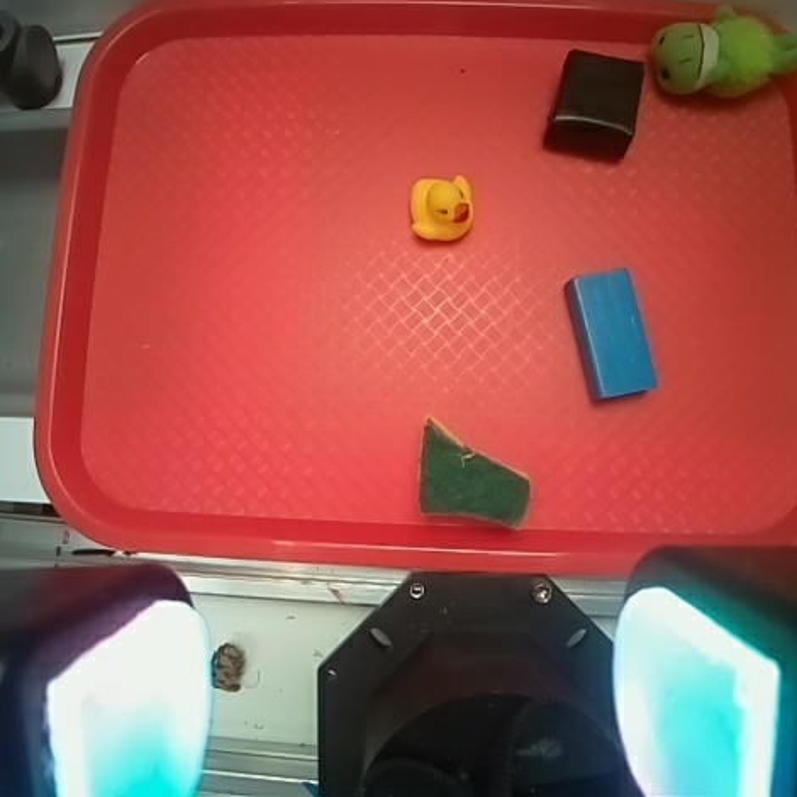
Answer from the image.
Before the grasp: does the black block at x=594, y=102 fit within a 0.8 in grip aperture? No
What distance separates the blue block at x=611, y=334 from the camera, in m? Approximately 0.265 m
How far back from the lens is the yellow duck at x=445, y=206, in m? Approximately 0.272 m
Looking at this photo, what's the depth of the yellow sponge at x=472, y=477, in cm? Approximately 24.6 cm
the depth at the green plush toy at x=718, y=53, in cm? Approximately 26.1 cm
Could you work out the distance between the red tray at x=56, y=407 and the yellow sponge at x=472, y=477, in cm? Approximately 20.8 cm
